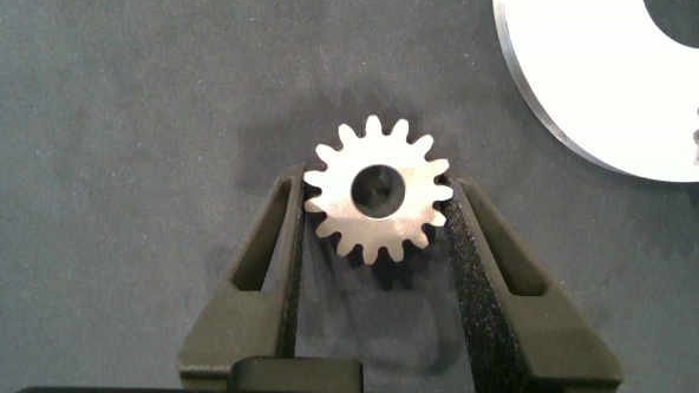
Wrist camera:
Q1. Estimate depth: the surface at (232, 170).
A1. Approximately 12.9 cm

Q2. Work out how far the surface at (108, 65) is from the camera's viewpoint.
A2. Approximately 11.9 cm

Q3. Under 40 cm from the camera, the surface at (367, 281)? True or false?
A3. True

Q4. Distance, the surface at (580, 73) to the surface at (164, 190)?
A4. Approximately 14.3 cm

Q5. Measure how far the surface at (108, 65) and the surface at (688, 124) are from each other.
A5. Approximately 19.5 cm

